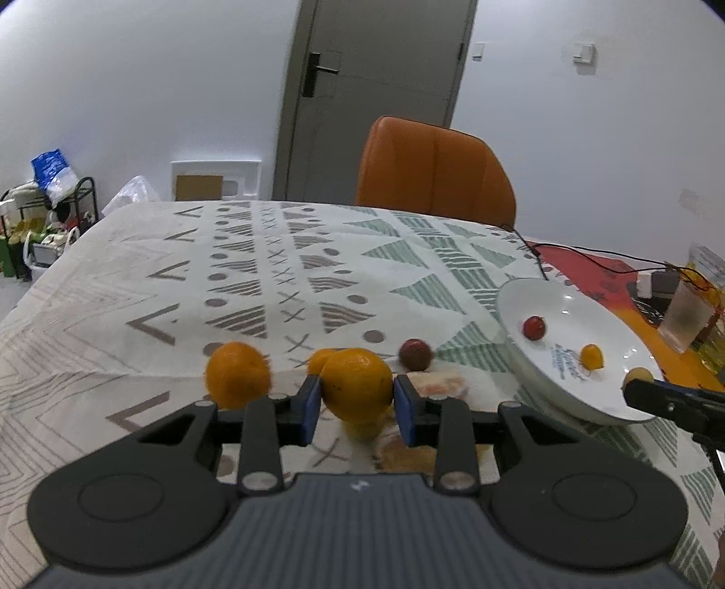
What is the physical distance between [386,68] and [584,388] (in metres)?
1.651

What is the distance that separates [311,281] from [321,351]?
0.359 feet

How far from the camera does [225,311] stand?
25.1 centimetres

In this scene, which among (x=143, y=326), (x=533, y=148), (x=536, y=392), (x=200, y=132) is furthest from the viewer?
(x=200, y=132)

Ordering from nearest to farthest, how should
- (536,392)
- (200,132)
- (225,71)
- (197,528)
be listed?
(197,528) < (536,392) < (225,71) < (200,132)

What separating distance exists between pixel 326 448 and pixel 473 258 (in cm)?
33.6

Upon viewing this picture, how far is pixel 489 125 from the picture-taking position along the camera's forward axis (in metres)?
1.301

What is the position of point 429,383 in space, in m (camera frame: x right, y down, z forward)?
(0.046, 0.054, 0.215)

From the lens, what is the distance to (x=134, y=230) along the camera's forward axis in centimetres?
34.9

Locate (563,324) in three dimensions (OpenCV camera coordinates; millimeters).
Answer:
(226, 24, 325)

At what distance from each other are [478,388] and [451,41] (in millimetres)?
1824

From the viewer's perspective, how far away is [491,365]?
0.263m

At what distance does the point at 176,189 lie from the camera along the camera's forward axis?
1392mm

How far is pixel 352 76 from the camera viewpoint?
1.351 metres

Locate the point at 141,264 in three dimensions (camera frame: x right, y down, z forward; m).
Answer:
(-0.224, -0.039, 0.292)

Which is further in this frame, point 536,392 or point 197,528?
point 536,392

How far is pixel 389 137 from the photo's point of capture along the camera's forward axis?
0.698m

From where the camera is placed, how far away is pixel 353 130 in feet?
4.957

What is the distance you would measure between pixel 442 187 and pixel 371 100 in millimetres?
942

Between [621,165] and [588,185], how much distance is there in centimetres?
15.0

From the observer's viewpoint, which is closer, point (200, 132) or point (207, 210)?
point (207, 210)

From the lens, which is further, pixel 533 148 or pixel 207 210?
pixel 533 148

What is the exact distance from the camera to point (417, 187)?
78.1 centimetres
